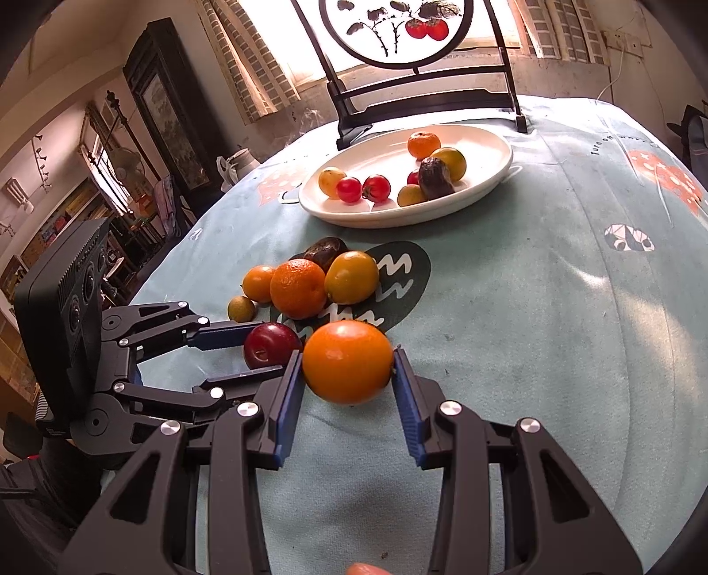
Between the orange at (348, 362) and the spot at pixel (504, 426), the one that lies farther from the camera is the orange at (348, 362).
Looking at the spot at pixel (148, 366) and the spot at pixel (463, 296), the camera sits closer to the spot at pixel (463, 296).
From the lens, the spot at pixel (342, 419) is about 0.145 meters away.
In camera coordinates, the spot at pixel (182, 374) has a depth of 0.220 meters.
The picture puts the spot at pixel (498, 111) at a depth of 0.403 meters.
The spot at pixel (504, 258) appears at a camera distance of 0.174 meters.
In the real scene, the orange at (348, 362) and the spot at pixel (498, 111) are separated by 0.573 meters, point to point.
